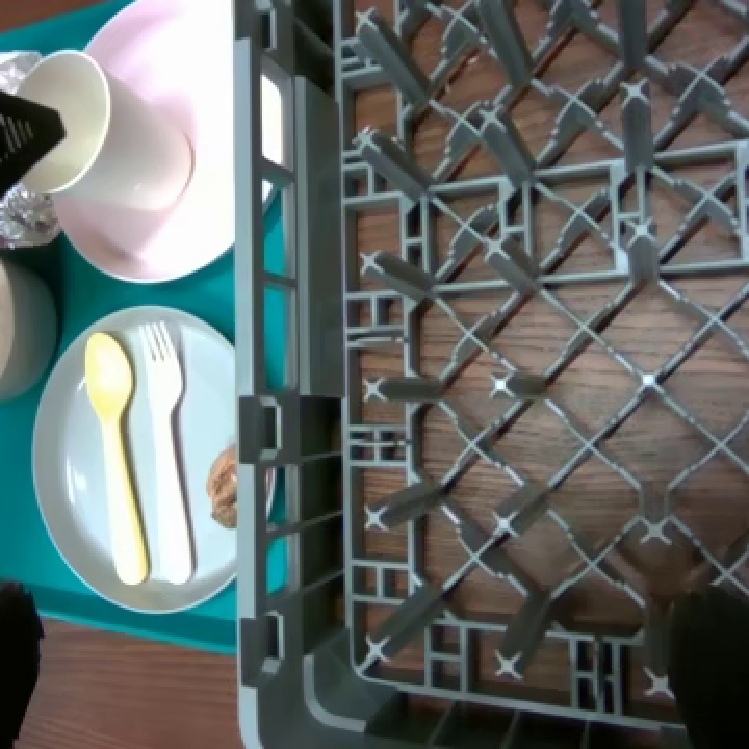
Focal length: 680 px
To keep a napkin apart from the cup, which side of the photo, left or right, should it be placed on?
right
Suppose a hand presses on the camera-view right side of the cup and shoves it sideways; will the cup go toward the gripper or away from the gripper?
away from the gripper
